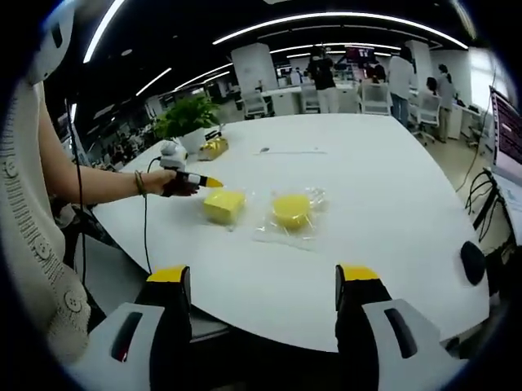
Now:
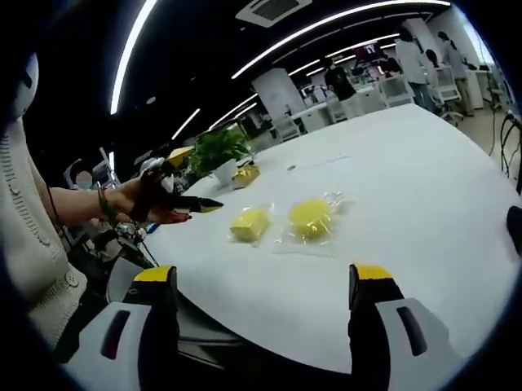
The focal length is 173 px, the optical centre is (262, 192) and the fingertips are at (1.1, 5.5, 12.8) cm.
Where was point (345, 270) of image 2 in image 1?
[331, 269]
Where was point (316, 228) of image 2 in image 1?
[300, 222]
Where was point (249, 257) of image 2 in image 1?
[228, 241]
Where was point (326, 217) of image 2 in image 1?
[311, 214]
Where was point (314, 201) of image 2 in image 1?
[297, 195]
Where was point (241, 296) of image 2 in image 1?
[223, 283]
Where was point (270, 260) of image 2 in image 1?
[251, 247]
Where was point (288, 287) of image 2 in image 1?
[274, 278]
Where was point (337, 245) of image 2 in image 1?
[319, 241]
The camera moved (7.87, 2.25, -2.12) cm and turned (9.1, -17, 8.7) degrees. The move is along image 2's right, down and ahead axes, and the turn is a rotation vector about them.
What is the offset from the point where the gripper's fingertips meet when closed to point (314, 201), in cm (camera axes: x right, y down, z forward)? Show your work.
Same point in image 1: (297, 195)
Lens distortion: small
With the camera's turn undone = (297, 195) rotated by (-9.1, 17, -8.7) degrees = (359, 215)
Parallax in x = 359 - 314 = 45 px
Pixels from centre = 359 - 262 = 97 px
Depth = (focal length * move right - pixels from centre * move ahead) / parallax = (173 * 7.87 - 97 * (-2.12)) / 45 = (1361.51 - (-205.64)) / 45 = 1567.15 / 45 = 34.8 cm
Right of the camera ~ 10.9 cm
Down from the camera ~ 1.9 cm
Offset = (right, down, depth) - fingertips = (10.9, 1.9, 34.8) - (1.1, 5.5, 12.8) = (9.8, -3.6, 22.0) cm
Between the fingers? no
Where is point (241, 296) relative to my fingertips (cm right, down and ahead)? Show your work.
Same point in image 1: (223, 283)
Lens distortion: large, but it has little effect on this depth
With the camera's turn undone = (223, 283) rotated by (-9.1, 17, -8.7) degrees = (291, 322)
Parallax in x = 291 - 241 = 50 px
Pixels from centre = 291 - 262 = 29 px
Depth = (focal length * move right - pixels from centre * move ahead) / parallax = (173 * 7.87 - 29 * (-2.12)) / 50 = (1361.51 - (-61.48)) / 50 = 1422.99 / 50 = 28.5 cm
Right of the camera ~ -4.1 cm
Down from the camera ~ 19.8 cm
Offset = (right, down, depth) - fingertips = (-4.1, 19.8, 28.5) - (1.1, 5.5, 12.8) = (-5.2, 14.3, 15.7) cm
Between the fingers? no
